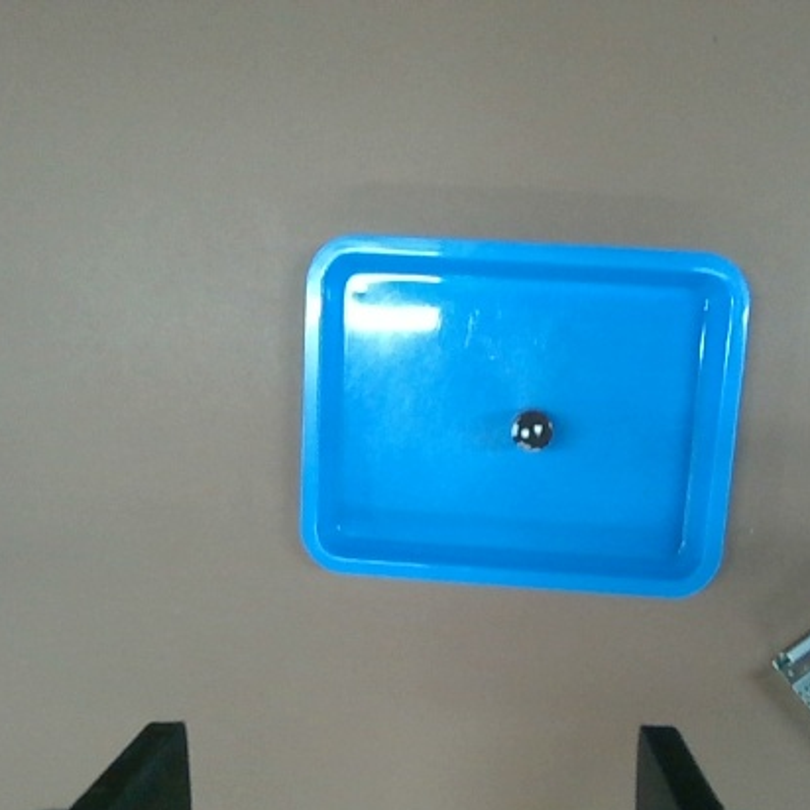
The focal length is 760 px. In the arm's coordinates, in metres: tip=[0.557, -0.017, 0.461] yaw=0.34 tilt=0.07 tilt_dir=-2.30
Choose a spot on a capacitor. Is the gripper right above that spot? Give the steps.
Capacitor: pixel (529, 427)
Where the gripper would land: (481, 487)
Offset right in the image ≈ 0.038 m
Offset up in the image ≈ 0.051 m
Image right, in the arm's axes = (cos(yaw), sin(yaw)) = (cos(0.34), sin(0.34)) = (0.943, 0.333)
Image up, in the arm's axes = (-sin(yaw), cos(yaw)) = (-0.333, 0.943)
Move = offset right * image right + offset up * image up = 0.038 * (0.943, 0.333) + 0.051 * (-0.333, 0.943) = (0.019, 0.061) m
Goal = tip + move = (0.557, -0.017) + (0.019, 0.061) = (0.576, 0.044) m
Length of the move = sqrt(0.019^2 + 0.061^2) = 0.064 m
Lined up (within 0.02 m)? 0.064 >= 0.02, so no
